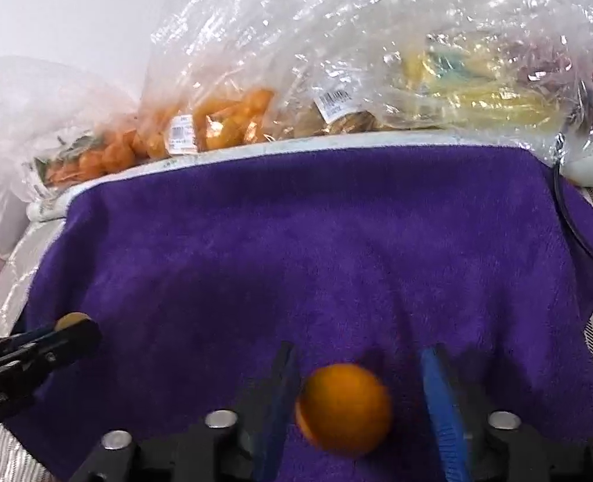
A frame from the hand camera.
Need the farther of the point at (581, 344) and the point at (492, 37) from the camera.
The point at (492, 37).

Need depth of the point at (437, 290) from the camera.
Around 151 mm.

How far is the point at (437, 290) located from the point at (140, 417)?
Around 162 mm.

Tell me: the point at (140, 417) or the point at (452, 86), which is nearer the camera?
The point at (140, 417).

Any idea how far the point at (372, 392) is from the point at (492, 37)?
Around 218 mm.

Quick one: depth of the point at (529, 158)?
Around 146 mm.

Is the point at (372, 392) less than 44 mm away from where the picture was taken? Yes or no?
No.

